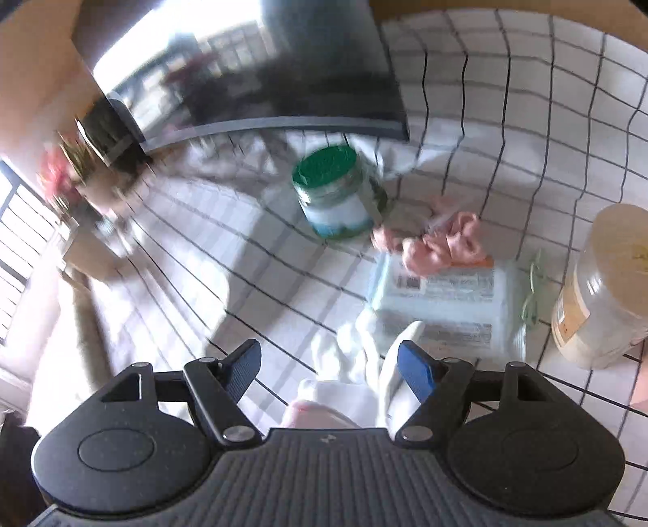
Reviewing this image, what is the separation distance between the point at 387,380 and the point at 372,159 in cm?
24.6

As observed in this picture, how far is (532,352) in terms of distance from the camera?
0.191 m

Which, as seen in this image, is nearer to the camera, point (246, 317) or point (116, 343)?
point (246, 317)

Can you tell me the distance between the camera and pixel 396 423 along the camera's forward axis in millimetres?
207

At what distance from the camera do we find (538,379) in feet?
0.230

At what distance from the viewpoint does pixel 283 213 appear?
1.114 ft

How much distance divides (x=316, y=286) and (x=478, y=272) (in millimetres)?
158

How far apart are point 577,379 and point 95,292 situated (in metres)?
0.843

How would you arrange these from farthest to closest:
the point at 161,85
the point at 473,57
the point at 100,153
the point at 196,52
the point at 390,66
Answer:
1. the point at 100,153
2. the point at 161,85
3. the point at 196,52
4. the point at 473,57
5. the point at 390,66

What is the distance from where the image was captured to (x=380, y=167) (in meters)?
0.329

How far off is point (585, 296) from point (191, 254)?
16.44 inches

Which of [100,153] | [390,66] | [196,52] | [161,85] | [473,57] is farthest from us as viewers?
[100,153]

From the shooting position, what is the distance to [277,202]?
337mm

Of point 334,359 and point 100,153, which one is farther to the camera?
point 100,153

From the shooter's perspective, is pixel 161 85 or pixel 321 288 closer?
pixel 321 288

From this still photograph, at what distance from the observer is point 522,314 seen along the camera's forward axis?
8.19 inches

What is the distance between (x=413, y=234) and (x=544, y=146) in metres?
0.164

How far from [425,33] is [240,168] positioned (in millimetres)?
329

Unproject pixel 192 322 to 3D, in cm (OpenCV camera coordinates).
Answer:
(-17.1, 6.0, 35.6)

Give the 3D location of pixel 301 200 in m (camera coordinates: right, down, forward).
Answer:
(-0.025, -0.071, 0.286)

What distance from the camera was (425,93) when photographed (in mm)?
280

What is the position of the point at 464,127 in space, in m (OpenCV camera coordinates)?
(0.142, -0.153, 0.265)

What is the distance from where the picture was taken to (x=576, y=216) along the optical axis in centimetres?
21.7
